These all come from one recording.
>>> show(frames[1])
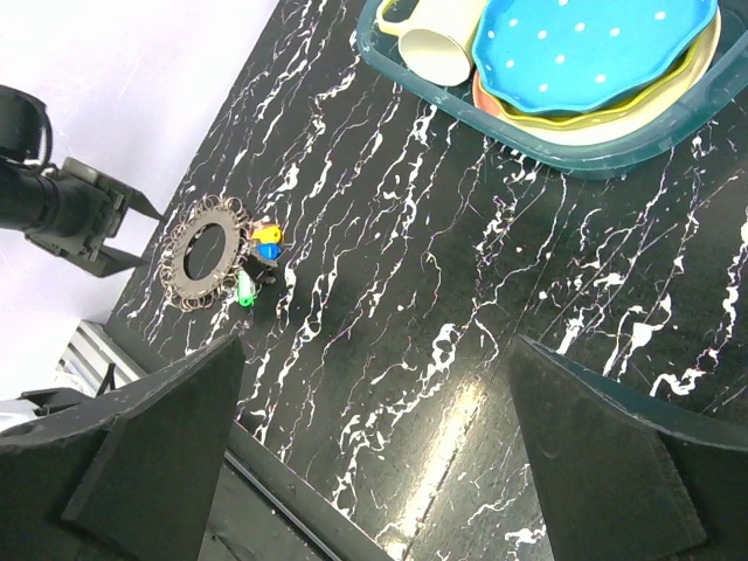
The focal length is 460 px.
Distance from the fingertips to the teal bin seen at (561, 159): 250 mm.
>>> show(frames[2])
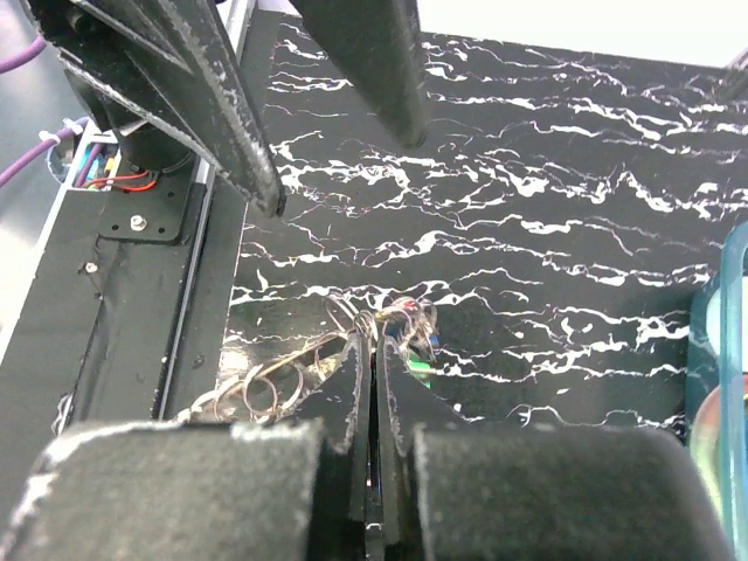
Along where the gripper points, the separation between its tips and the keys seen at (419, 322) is 151 mm.
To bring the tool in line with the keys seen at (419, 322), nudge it right.
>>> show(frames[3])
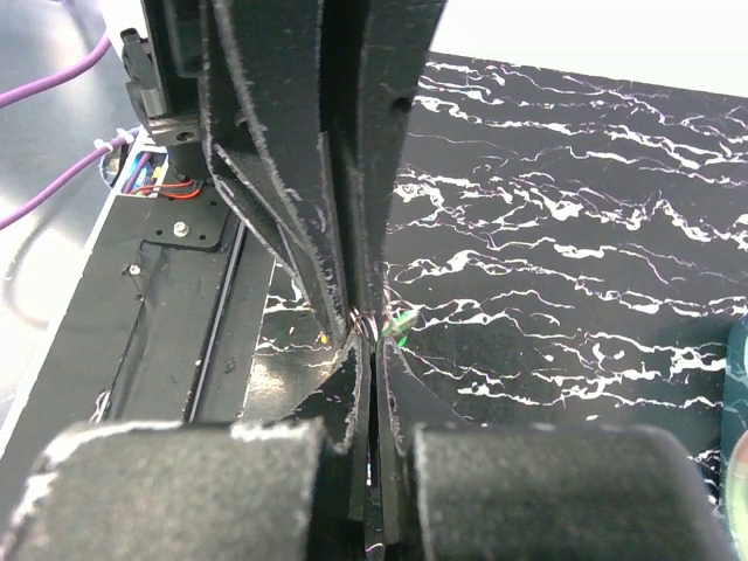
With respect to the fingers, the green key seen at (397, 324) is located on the right.
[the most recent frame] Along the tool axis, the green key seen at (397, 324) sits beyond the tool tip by 156 mm.
